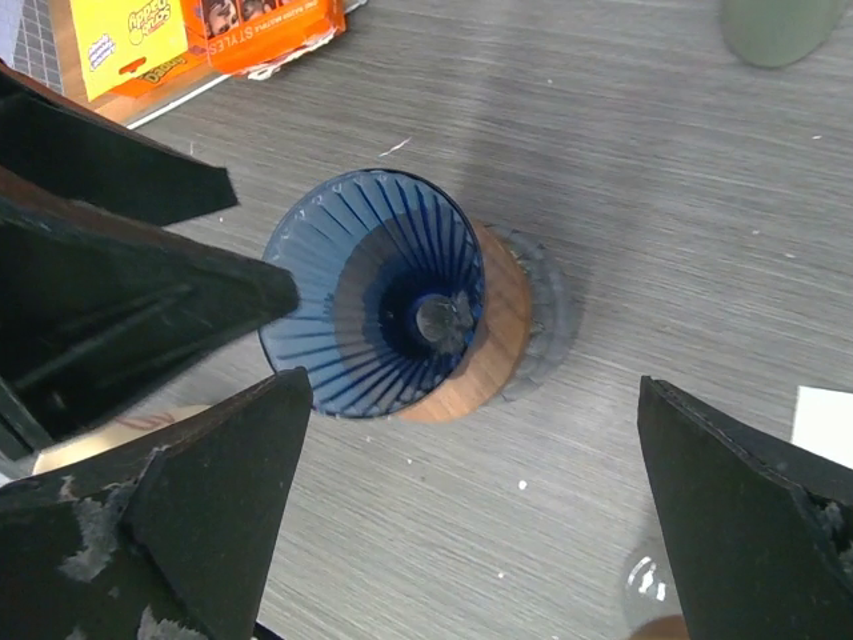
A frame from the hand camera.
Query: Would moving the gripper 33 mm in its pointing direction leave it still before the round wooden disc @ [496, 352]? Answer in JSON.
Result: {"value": true}
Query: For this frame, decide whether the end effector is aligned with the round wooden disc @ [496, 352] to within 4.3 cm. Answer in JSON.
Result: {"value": false}
